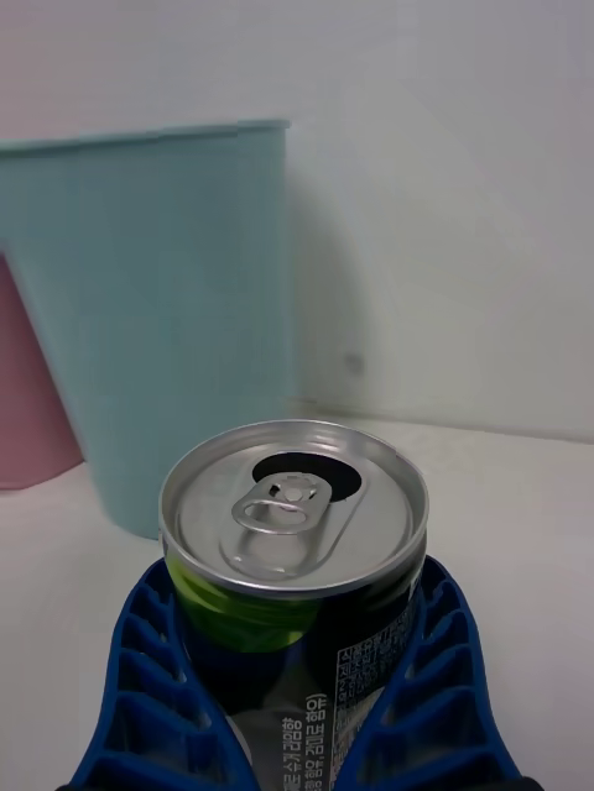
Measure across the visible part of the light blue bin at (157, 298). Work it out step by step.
True size ≈ 12.9 cm
Opposite edges: (37, 332), (287, 328)
Apparent size = √((287 − 37)² + (332 − 328)²) = 250 px
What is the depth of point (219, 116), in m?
0.33
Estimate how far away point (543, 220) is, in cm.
29.5
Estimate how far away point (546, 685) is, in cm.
20.8
